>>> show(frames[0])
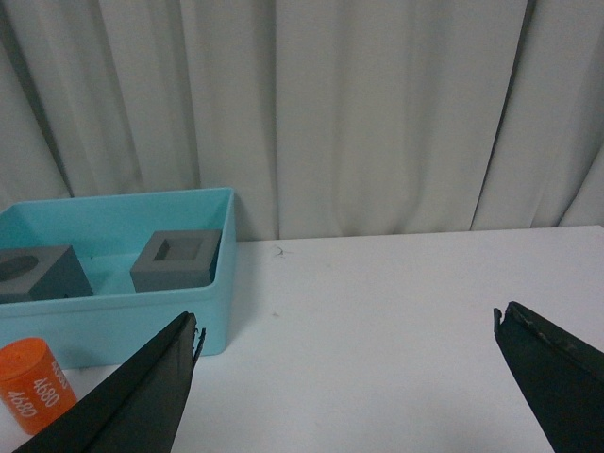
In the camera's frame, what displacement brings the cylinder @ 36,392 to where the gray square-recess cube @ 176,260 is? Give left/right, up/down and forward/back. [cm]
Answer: right: 7.7 centimetres, up: 10.4 centimetres, forward: 13.5 centimetres
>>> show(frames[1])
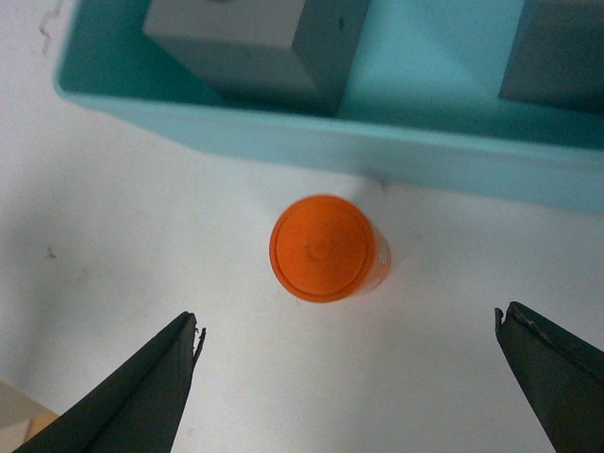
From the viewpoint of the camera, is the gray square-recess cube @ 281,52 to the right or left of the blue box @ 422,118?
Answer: left
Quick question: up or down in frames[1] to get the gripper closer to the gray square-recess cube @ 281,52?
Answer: up
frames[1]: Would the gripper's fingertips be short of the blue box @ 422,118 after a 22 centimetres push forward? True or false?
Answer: false
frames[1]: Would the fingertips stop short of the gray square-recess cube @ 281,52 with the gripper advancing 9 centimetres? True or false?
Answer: true
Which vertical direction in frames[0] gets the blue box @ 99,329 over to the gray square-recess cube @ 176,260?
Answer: up
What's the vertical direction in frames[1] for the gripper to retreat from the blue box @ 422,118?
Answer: down
